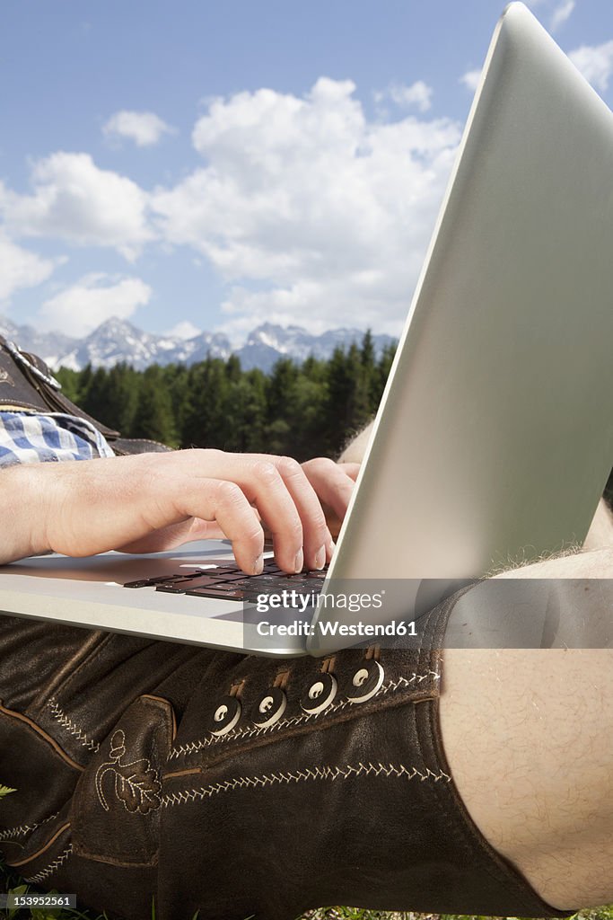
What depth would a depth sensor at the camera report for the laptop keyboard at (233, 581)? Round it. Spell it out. fifty-seven centimetres
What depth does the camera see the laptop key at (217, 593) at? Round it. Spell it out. fifty-three centimetres
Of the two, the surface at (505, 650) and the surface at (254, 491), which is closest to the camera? the surface at (505, 650)
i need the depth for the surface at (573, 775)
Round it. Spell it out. forty-seven centimetres
